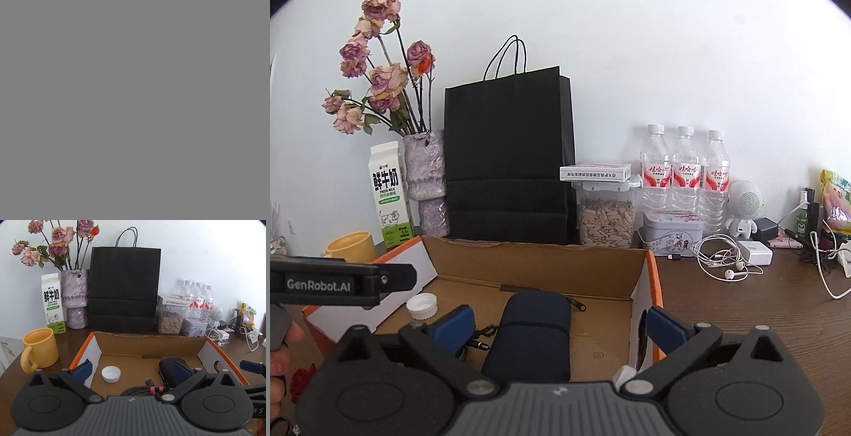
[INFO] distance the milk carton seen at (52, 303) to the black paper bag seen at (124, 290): 0.266 m
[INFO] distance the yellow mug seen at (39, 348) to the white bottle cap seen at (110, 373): 0.182 m
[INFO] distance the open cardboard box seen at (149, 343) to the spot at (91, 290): 0.284 m
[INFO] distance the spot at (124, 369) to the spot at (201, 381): 0.233 m
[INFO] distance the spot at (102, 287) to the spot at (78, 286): 0.090 m
